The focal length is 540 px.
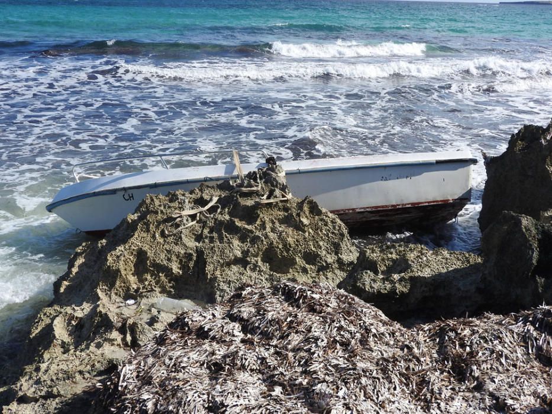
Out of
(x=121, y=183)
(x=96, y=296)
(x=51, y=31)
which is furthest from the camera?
(x=51, y=31)

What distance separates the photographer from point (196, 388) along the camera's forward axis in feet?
8.06

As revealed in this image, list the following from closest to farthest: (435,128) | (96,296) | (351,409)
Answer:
(351,409)
(96,296)
(435,128)

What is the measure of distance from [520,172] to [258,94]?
362 inches

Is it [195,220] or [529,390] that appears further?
[195,220]

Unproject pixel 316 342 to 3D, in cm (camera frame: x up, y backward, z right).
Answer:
(-70, -279, 21)

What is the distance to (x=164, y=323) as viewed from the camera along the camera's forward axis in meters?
3.48

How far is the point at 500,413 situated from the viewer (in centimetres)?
248

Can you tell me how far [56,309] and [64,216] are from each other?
285cm

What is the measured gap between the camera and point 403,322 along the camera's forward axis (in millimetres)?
3910

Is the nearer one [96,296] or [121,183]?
[96,296]

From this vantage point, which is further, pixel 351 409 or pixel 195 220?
pixel 195 220

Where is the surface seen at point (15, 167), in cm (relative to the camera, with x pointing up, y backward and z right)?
(64, -874, -423)

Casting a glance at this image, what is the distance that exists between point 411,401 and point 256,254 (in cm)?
211

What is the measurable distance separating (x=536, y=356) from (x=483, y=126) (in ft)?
32.3

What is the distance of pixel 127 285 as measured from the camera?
4227 mm

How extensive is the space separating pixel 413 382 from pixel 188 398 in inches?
41.9

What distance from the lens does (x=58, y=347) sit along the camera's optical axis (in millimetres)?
3555

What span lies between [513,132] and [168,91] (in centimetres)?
867

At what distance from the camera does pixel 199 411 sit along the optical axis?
2.36 metres

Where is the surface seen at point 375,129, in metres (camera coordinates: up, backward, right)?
(1.60, -11.17, 2.06)

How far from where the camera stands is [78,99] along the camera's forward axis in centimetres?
1335

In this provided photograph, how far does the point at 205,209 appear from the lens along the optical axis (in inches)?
190
